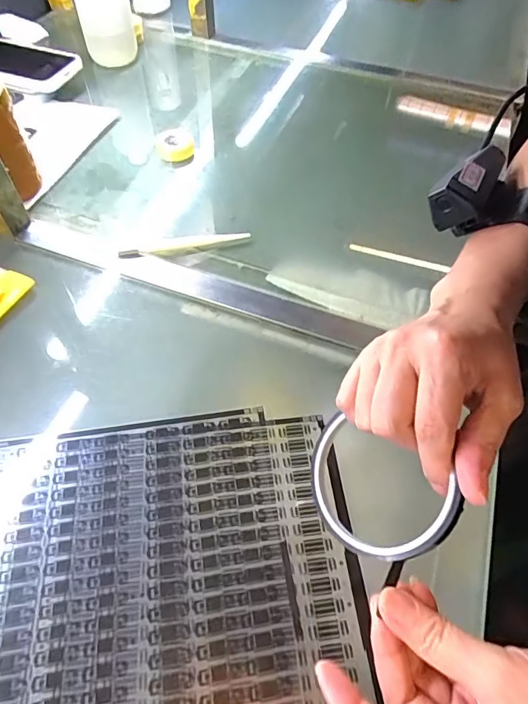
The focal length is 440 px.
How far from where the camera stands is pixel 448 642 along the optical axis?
197 mm

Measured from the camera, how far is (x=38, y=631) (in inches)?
10.49

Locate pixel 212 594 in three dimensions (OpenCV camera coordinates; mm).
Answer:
(-33, 153, 280)

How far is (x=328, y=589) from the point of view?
0.284m

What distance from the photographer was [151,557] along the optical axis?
0.953ft

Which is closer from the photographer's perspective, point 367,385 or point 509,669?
point 509,669

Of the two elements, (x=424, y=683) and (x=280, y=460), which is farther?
(x=280, y=460)

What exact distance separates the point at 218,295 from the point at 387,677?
1.029ft

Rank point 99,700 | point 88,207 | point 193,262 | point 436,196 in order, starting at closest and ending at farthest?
point 99,700 < point 436,196 < point 193,262 < point 88,207

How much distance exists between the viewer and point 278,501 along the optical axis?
313 mm

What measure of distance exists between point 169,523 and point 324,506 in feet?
0.374

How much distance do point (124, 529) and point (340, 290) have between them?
0.942 feet

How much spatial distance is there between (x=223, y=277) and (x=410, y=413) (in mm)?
266

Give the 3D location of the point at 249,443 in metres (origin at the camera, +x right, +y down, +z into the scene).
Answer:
(-0.011, 0.070, 0.337)

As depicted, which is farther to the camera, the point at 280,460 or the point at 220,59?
the point at 220,59

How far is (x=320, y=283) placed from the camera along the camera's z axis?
0.444 m

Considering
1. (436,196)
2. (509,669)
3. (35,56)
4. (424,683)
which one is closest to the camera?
(509,669)

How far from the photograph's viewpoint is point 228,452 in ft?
1.091

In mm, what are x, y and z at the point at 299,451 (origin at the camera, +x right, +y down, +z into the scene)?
(27, 75, 335)

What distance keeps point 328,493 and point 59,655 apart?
185 mm

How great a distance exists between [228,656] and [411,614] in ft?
0.392

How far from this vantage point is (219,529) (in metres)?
0.301

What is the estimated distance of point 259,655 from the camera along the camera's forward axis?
0.861 feet
